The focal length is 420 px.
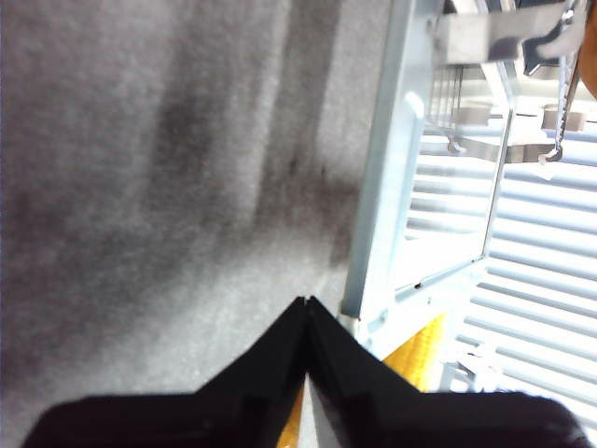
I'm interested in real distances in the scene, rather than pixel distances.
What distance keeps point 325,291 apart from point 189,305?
100 mm

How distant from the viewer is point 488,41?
0.157 metres

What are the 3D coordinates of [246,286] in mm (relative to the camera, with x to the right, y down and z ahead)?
(-22, 23, 160)

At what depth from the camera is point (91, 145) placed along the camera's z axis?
0.316ft

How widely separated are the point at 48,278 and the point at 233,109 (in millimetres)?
71

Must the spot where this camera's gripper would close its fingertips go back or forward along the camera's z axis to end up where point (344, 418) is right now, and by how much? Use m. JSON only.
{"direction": "back", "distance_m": 0.052}

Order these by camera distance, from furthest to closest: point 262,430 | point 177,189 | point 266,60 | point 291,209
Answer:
point 291,209 → point 266,60 → point 177,189 → point 262,430

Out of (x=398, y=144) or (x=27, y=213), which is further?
(x=398, y=144)

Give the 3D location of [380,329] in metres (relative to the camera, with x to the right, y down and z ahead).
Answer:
(0.024, 0.034, 0.138)

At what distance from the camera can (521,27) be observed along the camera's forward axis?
15.7cm

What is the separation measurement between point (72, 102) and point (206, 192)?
4.8 centimetres

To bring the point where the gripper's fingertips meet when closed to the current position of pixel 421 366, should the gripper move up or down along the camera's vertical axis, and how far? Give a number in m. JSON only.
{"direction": "down", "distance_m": 0.069}

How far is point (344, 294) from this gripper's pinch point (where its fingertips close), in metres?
0.014

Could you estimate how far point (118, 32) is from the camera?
96 mm

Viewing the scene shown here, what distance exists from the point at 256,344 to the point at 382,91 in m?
0.074

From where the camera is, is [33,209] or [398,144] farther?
[398,144]

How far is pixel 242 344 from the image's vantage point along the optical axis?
0.167m

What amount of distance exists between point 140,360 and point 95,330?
2.0 centimetres

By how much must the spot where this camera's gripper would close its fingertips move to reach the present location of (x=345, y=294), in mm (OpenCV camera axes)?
(11, -9, 0)

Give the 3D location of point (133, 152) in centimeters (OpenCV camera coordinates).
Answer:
(-4.3, -1.8, 10.6)

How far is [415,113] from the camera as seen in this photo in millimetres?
129

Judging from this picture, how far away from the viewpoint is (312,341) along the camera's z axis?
0.342 ft

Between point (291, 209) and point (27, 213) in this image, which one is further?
point (291, 209)

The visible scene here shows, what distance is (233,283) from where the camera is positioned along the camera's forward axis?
0.503 feet

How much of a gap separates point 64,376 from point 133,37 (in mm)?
83

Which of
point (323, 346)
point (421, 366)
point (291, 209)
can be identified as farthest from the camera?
point (421, 366)

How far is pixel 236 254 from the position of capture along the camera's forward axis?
0.495 feet
